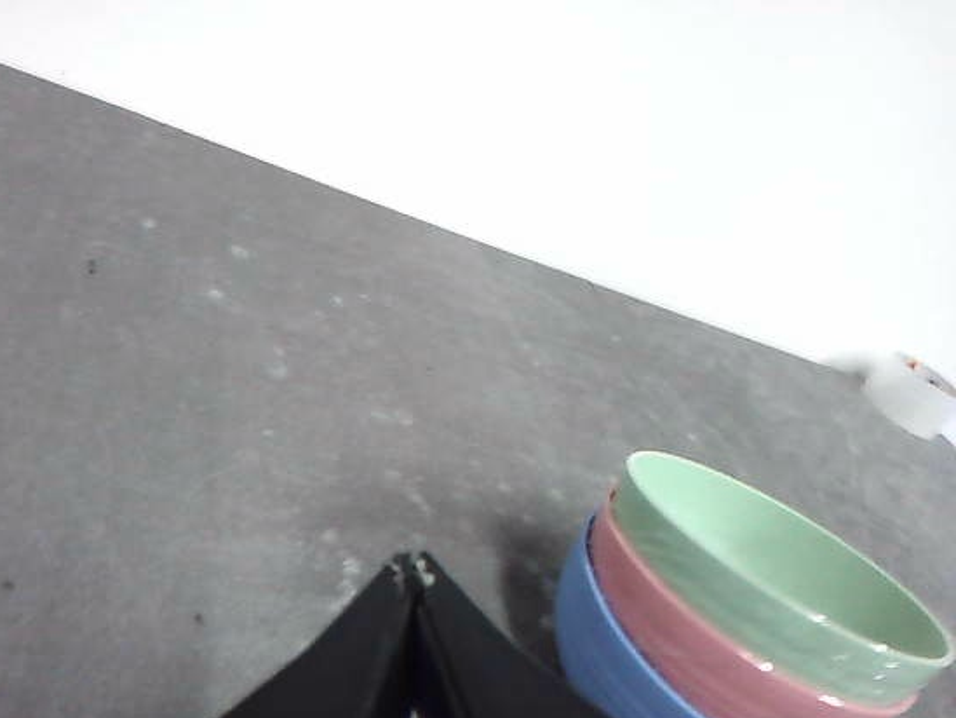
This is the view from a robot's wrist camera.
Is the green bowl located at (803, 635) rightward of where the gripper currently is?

Yes

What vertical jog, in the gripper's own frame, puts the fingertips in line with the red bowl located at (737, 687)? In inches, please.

The up/down move of the end effector in its own frame that lines it up with the red bowl located at (737, 687) is 4.9 in down.

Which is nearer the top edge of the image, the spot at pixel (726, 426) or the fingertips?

The spot at pixel (726, 426) is closer to the top edge than the fingertips.

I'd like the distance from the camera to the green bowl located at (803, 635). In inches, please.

Approximately 11.0 in.

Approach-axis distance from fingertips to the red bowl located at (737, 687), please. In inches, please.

Roughly 5.0 in ahead of the tips.

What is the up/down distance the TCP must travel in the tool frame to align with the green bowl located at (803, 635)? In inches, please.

Roughly 3.8 in down.

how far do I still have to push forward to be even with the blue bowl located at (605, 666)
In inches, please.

6.5 in forward.

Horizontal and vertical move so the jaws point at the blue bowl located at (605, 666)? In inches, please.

The offset is 3.2 in to the right and 5.7 in down.

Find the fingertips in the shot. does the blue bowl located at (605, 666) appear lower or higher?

In the shot, the blue bowl located at (605, 666) appears lower than the fingertips.

